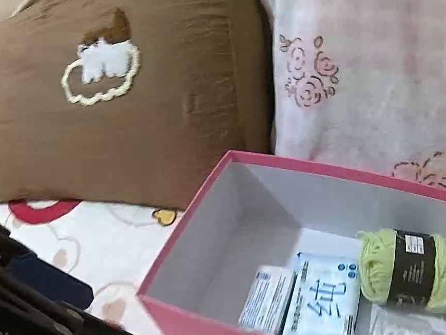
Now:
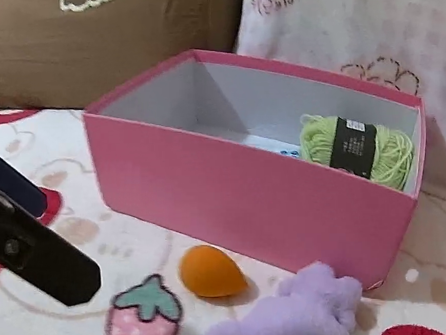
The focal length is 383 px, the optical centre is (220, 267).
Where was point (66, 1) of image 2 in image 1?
[73, 92]
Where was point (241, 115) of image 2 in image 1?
[293, 213]
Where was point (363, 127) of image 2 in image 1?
[422, 246]
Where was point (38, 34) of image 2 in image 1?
[52, 129]
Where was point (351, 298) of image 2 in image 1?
out of view
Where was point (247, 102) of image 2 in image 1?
[296, 201]
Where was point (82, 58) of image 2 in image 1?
[108, 157]
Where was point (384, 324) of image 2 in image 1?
out of view
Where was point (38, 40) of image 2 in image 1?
[53, 136]
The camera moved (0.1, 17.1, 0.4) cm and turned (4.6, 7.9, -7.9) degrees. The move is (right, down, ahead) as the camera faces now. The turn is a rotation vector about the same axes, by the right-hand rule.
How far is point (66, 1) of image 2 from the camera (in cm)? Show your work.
In image 1: (73, 92)
Lens distortion: too large to triangulate
Depth by eye ≈ 44.4 cm
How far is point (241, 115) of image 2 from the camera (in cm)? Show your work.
In image 1: (293, 213)
Lens distortion: too large to triangulate
Depth by eye ≈ 45.8 cm
